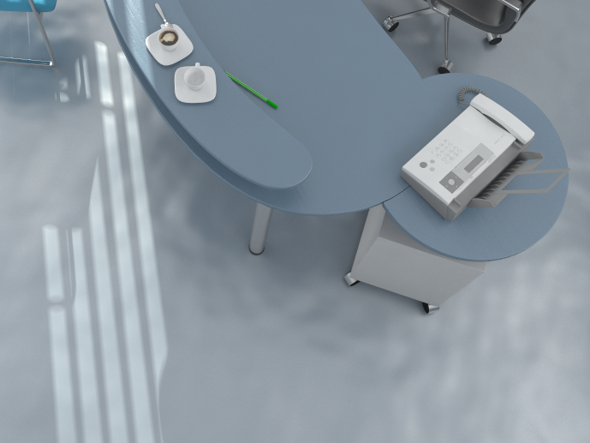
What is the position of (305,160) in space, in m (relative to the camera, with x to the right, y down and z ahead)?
(0.03, -0.17, 2.14)

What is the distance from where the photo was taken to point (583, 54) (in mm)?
3412

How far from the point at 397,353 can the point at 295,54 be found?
1212 millimetres

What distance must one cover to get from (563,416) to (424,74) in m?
1.49

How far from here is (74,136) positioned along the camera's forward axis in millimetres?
3042

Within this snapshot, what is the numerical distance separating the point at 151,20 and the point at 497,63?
1.74 meters

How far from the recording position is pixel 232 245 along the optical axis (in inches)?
117

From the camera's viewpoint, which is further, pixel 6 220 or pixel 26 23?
pixel 26 23

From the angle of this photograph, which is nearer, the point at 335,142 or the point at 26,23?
the point at 335,142

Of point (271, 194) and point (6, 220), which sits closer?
point (271, 194)

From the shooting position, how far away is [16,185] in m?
2.95

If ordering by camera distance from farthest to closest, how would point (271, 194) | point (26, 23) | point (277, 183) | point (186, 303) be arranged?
point (26, 23), point (186, 303), point (271, 194), point (277, 183)

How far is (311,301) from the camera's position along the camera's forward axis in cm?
294

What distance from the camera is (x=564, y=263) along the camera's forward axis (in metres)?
3.09

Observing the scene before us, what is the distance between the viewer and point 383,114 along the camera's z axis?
2.36 m

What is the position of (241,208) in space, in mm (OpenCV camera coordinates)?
(-212, -52, 3021)

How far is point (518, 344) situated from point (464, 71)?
46.7 inches

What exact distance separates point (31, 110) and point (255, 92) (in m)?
1.20

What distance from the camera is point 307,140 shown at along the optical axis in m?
2.31

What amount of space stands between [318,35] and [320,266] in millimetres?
951

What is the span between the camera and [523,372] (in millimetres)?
2937

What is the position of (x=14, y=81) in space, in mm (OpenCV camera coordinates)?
(-1163, -577, 3090)

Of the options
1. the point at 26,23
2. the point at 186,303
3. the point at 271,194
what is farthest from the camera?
the point at 26,23
